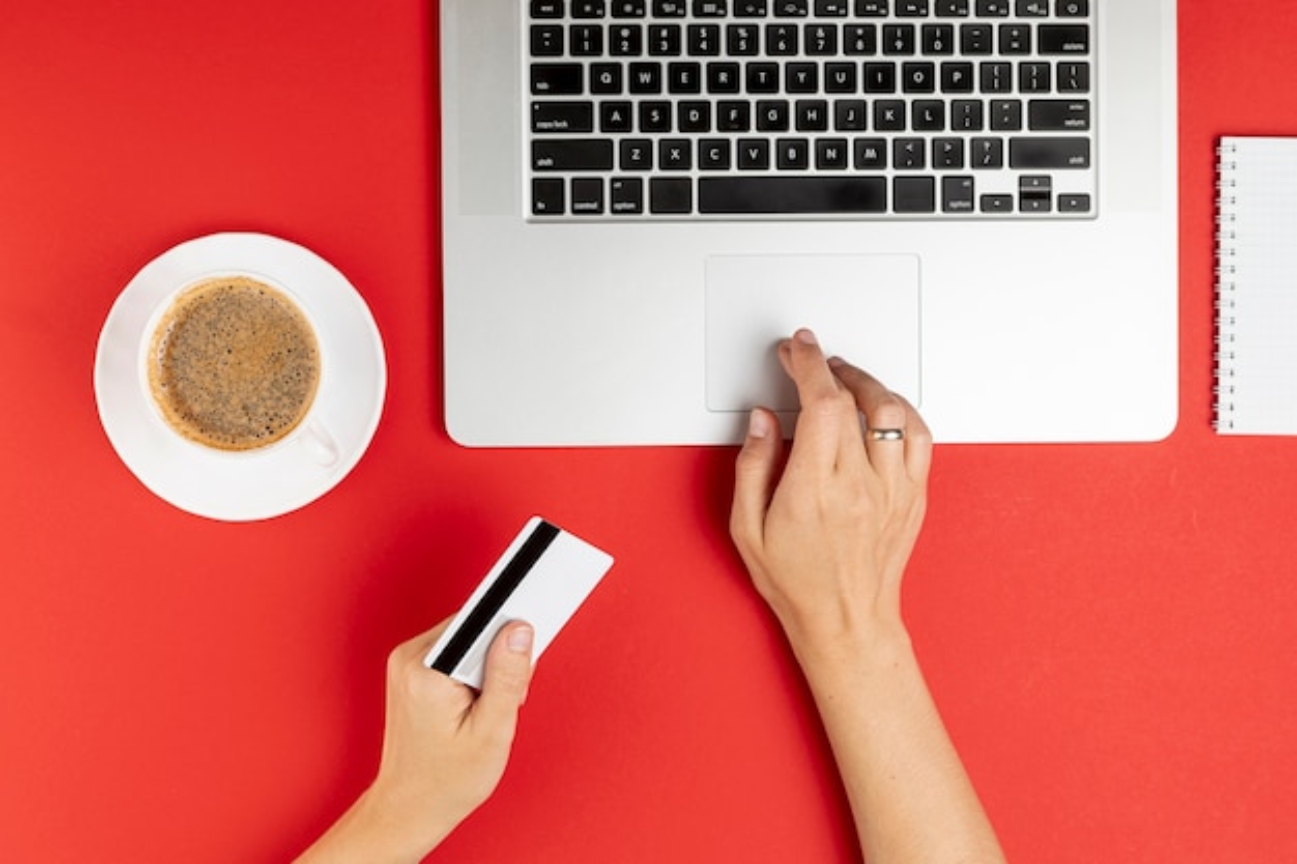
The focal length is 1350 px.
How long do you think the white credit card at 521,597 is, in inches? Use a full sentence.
The longest side of the white credit card at 521,597 is approximately 3.6 inches.
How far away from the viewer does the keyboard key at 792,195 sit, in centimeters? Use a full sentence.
Measured from the camera, the keyboard key at 792,195 is 66.8 centimeters away.
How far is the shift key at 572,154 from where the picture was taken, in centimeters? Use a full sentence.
The depth of the shift key at 572,154 is 66.1 centimeters.
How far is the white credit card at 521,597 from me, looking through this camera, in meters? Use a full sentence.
Relative to the camera, the white credit card at 521,597 sits at a depth of 0.633 meters.
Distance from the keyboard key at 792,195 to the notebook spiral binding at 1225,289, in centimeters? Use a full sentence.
The direct distance between the notebook spiral binding at 1225,289 and the keyboard key at 792,195 works out to 23.3 centimeters.
